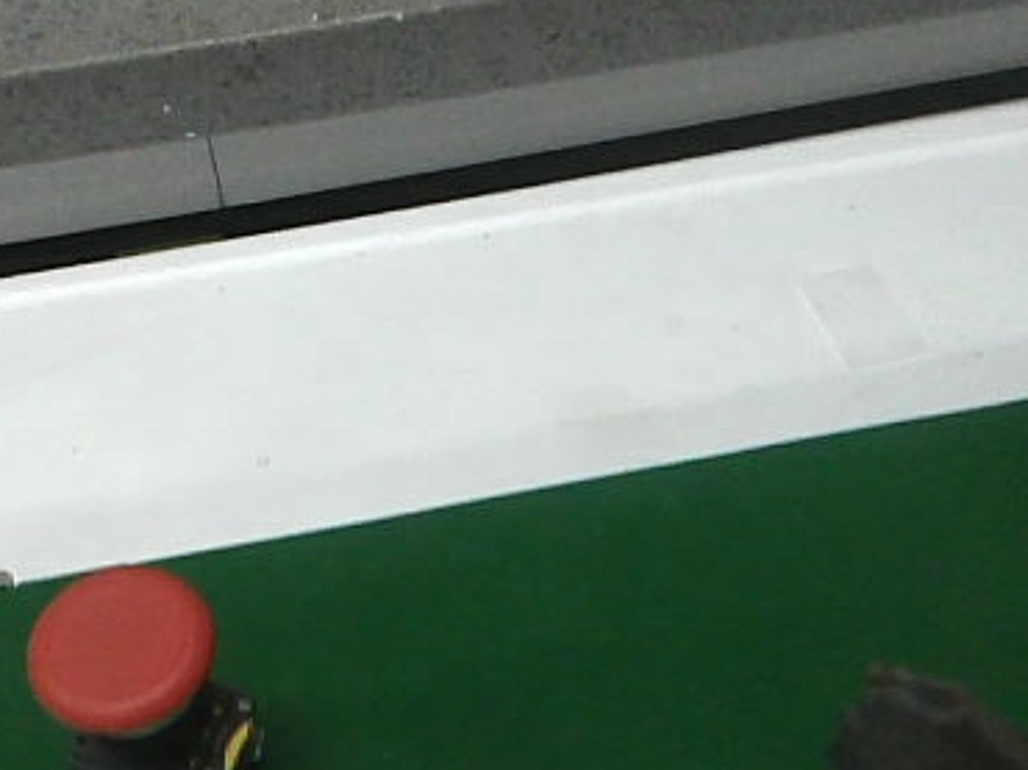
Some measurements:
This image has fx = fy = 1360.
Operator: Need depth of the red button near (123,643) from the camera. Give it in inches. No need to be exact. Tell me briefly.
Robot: 11 inches, roughly.
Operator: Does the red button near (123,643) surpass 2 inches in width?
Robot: no
